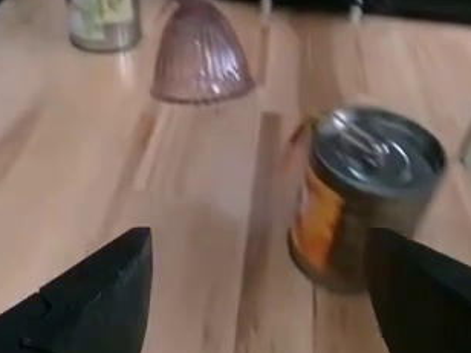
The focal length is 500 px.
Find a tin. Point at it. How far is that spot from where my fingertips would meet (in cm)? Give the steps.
Where the fingertips would meet: pixel (269, 246), depth ≈ 10.9 cm
Tin: pixel (375, 168), depth ≈ 26.4 cm
Ahead = object depth - fingertip depth = 26.4 - 10.9 = 15.5 cm
Right of the fingertips ≈ 7.2 cm
Down from the fingertips ≈ -1.5 cm
Distance = √(ahead² + right² + down²) = √(15.5² + 7.2² + (-1.5)²) = 17.2 cm
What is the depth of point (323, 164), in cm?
26.3
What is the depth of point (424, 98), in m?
0.471
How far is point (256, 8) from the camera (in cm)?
59.5
